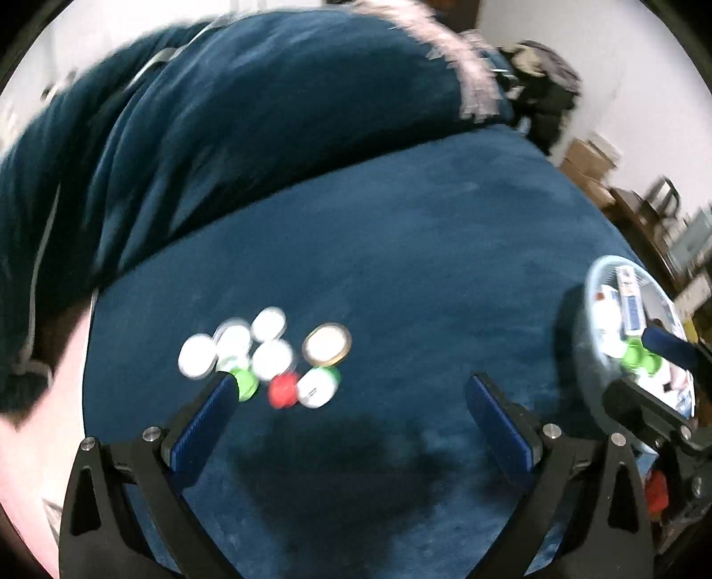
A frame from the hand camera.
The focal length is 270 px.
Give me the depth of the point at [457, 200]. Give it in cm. 38.0 centimeters
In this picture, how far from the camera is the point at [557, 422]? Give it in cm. 19.8 centimeters
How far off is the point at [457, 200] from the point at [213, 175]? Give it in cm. 34.7 centimeters
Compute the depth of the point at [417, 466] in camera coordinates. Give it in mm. 190 millimeters
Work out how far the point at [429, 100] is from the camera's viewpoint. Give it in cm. 39.8 centimeters
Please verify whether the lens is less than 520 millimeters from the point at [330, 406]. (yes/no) yes
